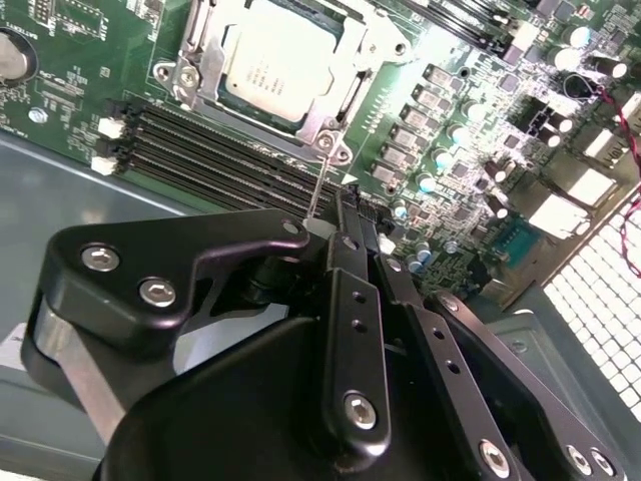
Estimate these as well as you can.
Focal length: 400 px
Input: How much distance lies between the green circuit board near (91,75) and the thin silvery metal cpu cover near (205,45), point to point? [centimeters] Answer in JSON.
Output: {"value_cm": 6}
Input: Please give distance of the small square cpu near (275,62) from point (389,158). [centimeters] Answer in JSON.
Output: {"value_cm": 7}
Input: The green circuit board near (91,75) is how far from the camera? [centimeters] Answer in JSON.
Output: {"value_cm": 19}
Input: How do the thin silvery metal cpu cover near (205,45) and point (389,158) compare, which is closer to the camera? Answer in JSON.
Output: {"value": "thin silvery metal cpu cover near (205,45)"}
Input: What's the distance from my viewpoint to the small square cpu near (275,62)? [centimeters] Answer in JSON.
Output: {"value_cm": 17}
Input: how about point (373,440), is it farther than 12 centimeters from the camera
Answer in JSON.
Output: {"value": false}
